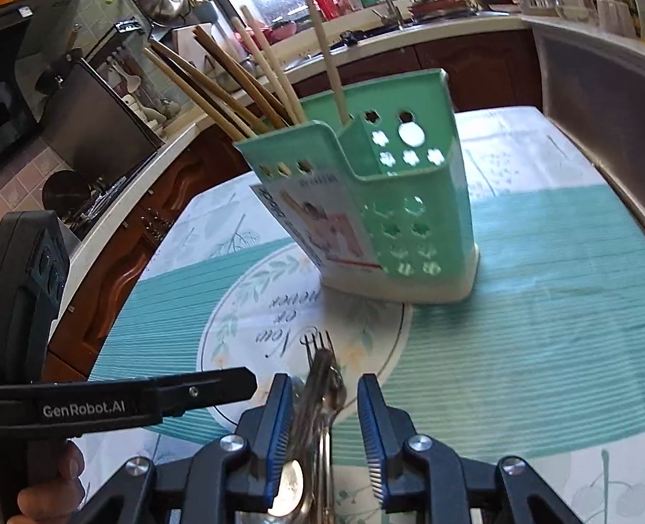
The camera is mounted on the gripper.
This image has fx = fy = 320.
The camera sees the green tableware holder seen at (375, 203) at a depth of 0.167 m.
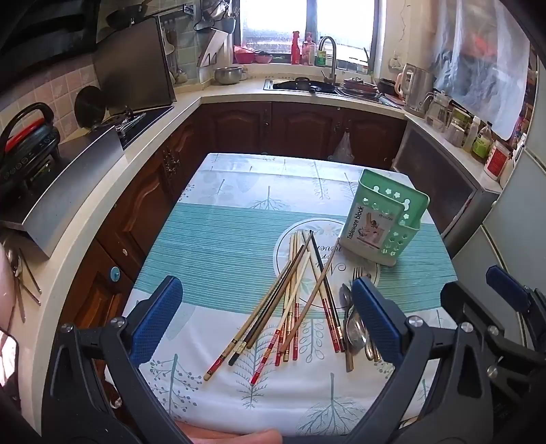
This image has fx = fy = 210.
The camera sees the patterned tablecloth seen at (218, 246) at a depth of 0.438 m.
